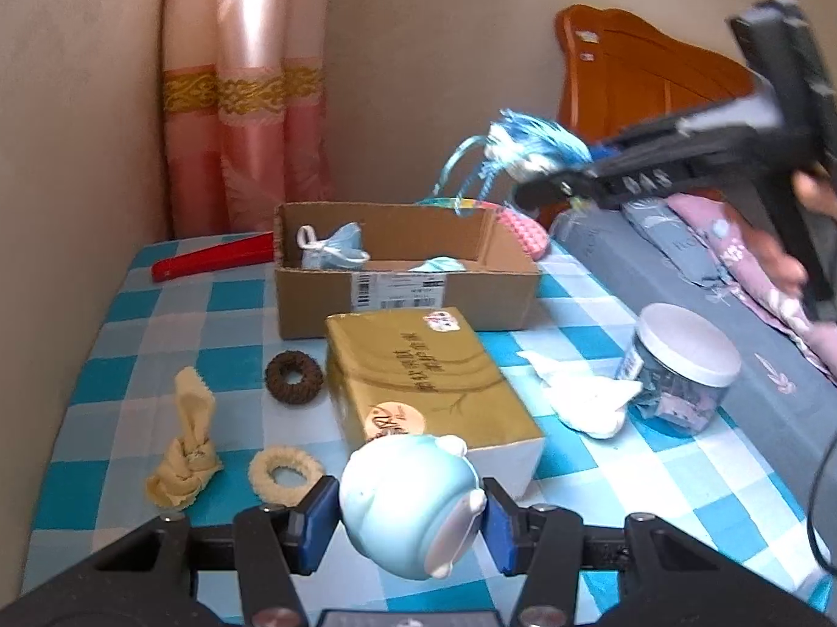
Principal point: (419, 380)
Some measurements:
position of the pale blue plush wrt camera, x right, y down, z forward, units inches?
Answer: [0.0, 1.5, 4.8]
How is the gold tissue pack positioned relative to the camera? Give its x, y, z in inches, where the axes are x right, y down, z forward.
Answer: [0.4, 0.1, 9.8]
